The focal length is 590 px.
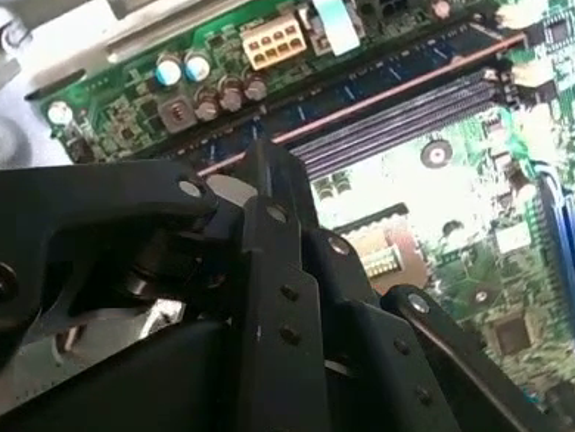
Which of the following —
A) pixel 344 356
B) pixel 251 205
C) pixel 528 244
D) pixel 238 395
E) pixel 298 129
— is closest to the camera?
pixel 238 395

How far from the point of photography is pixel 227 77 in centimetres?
19.6

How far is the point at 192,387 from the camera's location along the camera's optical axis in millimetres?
75

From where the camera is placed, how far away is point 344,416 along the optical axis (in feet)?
0.273

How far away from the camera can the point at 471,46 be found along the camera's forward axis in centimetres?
17.4

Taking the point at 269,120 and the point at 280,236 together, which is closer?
the point at 280,236

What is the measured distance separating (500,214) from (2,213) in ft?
0.670

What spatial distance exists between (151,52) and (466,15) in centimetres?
10.4

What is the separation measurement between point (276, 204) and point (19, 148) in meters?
0.137

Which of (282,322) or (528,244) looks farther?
(528,244)

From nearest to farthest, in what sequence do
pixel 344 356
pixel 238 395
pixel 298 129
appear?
pixel 238 395
pixel 344 356
pixel 298 129

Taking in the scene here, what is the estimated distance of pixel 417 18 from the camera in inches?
7.61

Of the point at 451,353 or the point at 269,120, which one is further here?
the point at 269,120

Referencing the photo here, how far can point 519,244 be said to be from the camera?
0.248 meters

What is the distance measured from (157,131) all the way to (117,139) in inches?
0.59

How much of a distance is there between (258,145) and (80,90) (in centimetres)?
8.1

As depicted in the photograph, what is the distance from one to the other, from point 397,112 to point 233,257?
4.74 inches

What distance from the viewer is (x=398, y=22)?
0.632ft

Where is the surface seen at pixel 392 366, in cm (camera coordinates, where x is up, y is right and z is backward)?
(-2.2, 1.5, -8.7)

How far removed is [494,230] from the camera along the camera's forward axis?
0.799 ft

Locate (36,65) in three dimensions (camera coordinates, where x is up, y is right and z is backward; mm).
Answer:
(53, -88, -196)

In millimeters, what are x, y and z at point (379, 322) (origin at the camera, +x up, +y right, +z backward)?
(-17, 15, -97)

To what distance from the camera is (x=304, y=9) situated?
181 mm
